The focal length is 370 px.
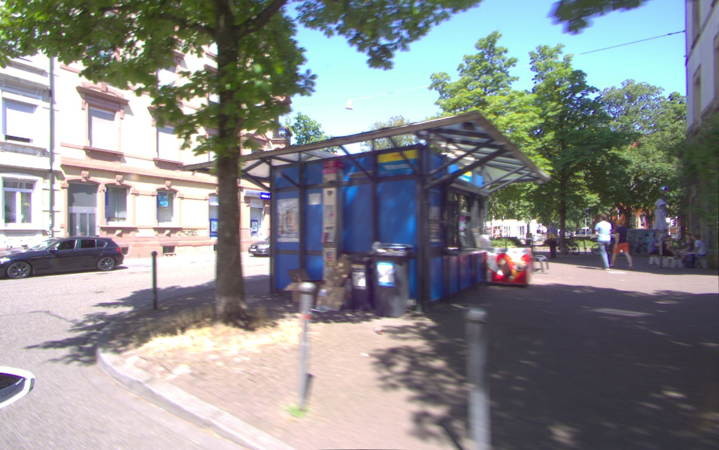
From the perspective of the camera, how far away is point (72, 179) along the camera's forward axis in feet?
59.1

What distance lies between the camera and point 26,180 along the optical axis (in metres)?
16.7

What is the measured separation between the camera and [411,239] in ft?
20.3

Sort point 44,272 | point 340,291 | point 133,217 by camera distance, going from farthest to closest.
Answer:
1. point 133,217
2. point 44,272
3. point 340,291

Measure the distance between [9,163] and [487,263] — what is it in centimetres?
1994

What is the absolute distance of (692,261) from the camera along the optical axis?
13.2 meters

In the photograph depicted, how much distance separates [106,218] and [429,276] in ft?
64.3

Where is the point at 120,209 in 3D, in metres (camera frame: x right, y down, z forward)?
(-13.25, -1.19, 20.32)

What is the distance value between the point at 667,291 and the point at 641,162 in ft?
80.3

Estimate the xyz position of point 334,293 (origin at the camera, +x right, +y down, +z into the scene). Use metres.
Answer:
(-0.43, 0.99, 6.17)

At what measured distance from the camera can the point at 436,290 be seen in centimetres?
647

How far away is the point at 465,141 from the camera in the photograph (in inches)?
255

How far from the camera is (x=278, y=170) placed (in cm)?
685

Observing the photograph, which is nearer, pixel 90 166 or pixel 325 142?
pixel 325 142

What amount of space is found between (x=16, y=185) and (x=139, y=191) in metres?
5.01

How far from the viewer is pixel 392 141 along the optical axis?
208 inches

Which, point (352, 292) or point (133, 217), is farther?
point (133, 217)

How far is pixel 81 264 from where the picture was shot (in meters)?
14.3

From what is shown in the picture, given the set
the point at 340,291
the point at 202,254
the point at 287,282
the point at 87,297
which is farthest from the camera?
the point at 202,254

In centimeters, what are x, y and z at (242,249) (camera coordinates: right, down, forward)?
(-162, 23, 505)

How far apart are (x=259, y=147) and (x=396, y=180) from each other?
2.48 m

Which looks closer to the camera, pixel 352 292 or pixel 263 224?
pixel 352 292

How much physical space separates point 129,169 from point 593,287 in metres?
21.8
